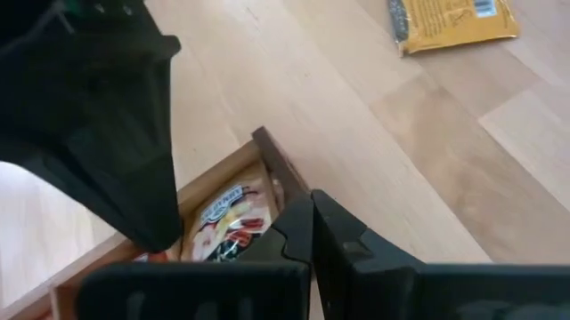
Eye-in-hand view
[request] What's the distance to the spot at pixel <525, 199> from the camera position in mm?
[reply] 160 mm
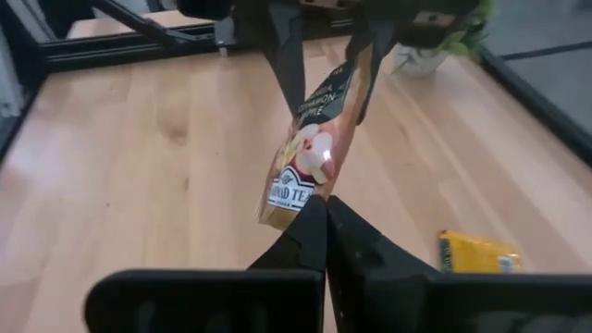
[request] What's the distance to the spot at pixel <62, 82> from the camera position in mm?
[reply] 491 mm
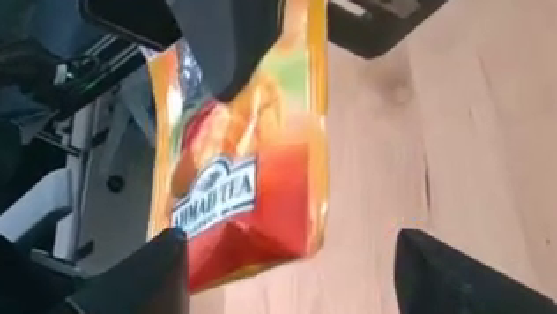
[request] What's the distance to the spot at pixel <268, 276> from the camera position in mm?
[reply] 447 mm
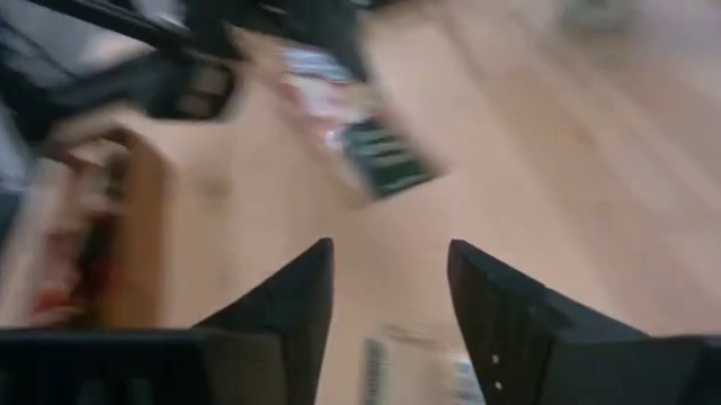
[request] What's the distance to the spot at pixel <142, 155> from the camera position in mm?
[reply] 319 mm
